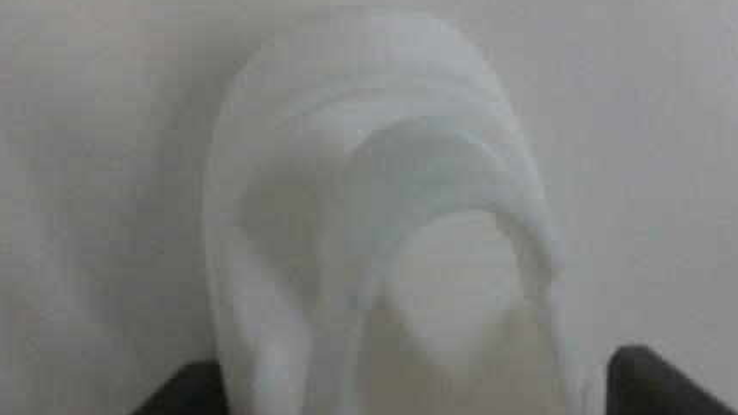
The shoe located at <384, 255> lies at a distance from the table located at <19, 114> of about 5 cm.
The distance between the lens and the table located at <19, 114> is 11 cm.
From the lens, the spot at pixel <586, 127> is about 12 cm away.
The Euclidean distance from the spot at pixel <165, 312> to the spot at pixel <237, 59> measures 4 cm.
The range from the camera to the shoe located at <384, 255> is 12 cm.
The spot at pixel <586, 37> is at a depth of 12 cm.
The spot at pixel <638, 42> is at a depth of 12 cm.
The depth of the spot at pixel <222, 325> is 12 cm.
